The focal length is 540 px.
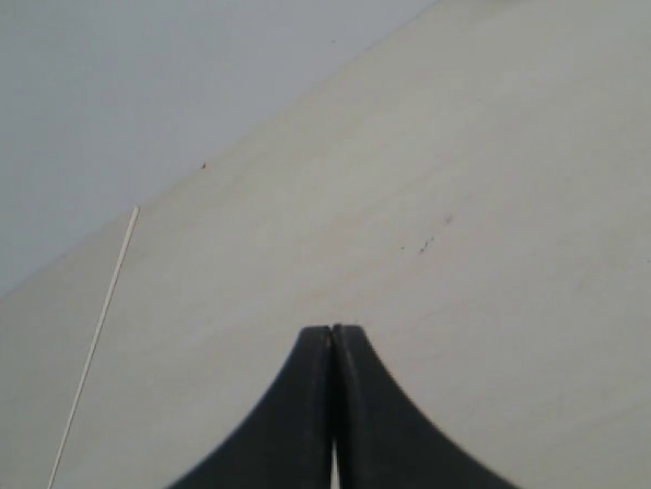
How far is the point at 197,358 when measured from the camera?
42.7cm

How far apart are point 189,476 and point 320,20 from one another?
58.4 centimetres

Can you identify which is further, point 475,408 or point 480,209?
point 480,209

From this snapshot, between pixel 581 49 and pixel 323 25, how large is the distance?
284mm

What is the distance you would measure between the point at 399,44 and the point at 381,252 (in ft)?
1.003

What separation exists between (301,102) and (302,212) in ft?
0.696

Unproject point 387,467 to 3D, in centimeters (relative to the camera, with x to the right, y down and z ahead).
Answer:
(0.8, 2.7, 6.7)

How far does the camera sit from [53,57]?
54.3 centimetres

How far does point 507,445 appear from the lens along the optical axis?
253 millimetres

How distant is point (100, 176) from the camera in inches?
25.29

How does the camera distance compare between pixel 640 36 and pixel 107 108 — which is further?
pixel 107 108

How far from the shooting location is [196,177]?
0.665 metres

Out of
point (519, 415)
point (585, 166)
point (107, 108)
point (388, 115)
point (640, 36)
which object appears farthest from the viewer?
point (107, 108)

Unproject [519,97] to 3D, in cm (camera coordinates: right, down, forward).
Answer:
(14.8, -11.2, 40.9)

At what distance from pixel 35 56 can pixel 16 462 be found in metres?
0.381

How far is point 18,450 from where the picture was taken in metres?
0.480

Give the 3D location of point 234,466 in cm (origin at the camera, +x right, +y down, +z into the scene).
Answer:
(-1.1, 2.7, 6.8)

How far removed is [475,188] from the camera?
1.223ft

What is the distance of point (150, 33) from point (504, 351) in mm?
469

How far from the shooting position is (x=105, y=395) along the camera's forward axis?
465mm

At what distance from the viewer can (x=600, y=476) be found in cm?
22.4

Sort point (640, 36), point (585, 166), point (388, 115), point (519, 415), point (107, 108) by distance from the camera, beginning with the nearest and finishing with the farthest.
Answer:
point (519, 415) < point (585, 166) < point (640, 36) < point (388, 115) < point (107, 108)

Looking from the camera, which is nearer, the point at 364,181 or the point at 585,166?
the point at 585,166
